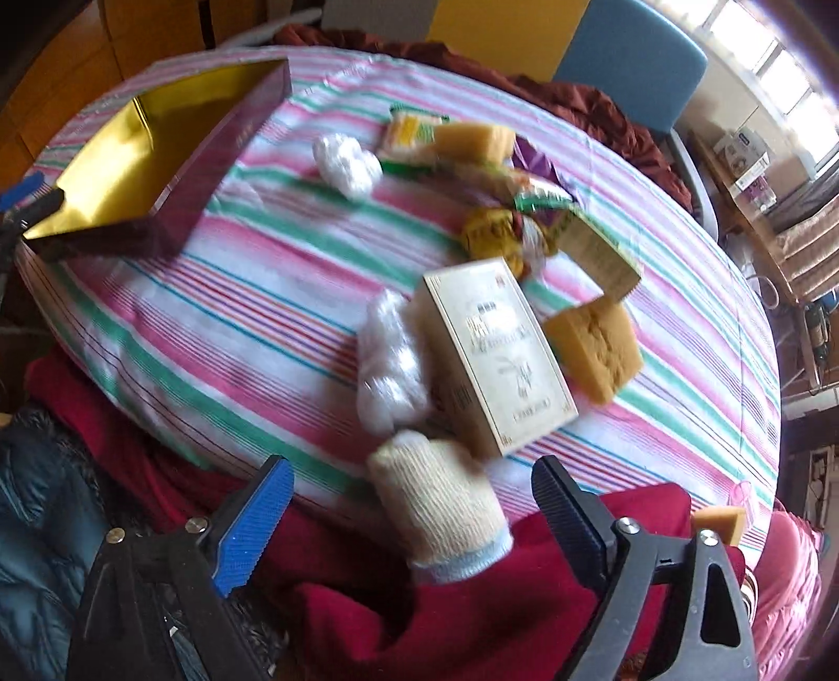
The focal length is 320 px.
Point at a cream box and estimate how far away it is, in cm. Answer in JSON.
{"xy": [498, 362], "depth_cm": 14.8}
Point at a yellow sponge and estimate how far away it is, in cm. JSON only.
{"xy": [595, 349], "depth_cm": 18.6}
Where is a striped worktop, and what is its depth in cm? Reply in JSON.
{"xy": [252, 315], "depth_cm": 18.5}
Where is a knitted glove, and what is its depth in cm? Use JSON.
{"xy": [438, 503], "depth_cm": 13.3}
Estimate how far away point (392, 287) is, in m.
0.21
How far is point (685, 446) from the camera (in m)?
0.22
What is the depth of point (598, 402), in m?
0.19
